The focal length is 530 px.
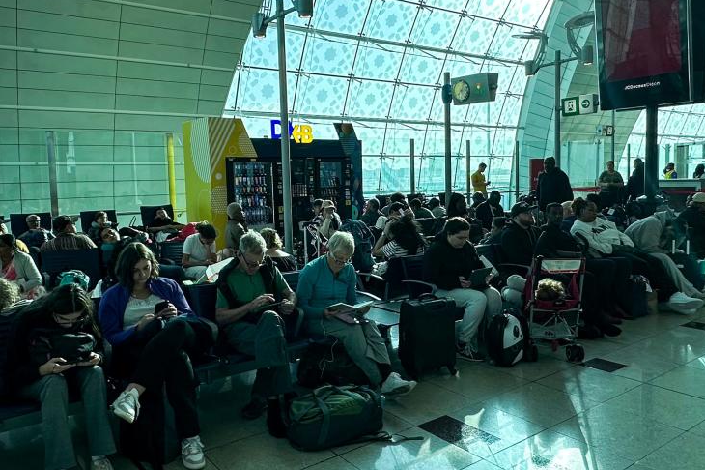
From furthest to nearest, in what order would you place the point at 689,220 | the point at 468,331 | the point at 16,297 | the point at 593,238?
the point at 689,220 > the point at 593,238 > the point at 468,331 > the point at 16,297

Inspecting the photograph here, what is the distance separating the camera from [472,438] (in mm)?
3785

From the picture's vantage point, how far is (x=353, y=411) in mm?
3605

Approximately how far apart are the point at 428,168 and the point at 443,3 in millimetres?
6414

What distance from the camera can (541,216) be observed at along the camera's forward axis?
33.8 ft

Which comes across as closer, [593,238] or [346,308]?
[346,308]

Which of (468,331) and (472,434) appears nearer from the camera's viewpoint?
(472,434)

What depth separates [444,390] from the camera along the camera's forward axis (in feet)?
15.3

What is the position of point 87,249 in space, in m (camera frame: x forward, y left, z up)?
(6.06, 3.25, -0.19)

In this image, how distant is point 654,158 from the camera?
11.3 m

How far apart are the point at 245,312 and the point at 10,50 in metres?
13.5

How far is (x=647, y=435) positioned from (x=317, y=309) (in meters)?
2.34

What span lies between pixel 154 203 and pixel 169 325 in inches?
493

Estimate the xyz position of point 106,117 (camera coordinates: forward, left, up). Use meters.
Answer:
(15.53, 7.74, 3.70)

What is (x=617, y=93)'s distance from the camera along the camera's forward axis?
11335 millimetres

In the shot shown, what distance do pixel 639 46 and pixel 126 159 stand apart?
1177cm

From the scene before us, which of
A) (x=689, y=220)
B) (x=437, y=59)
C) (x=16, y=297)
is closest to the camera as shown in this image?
(x=16, y=297)

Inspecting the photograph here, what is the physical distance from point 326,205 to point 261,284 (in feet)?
15.6

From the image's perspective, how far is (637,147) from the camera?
36.1 m

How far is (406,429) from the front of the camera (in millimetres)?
3879

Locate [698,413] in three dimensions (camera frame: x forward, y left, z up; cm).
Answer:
(431, -239, -125)

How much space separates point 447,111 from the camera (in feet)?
47.5

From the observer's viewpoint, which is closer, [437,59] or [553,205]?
[553,205]
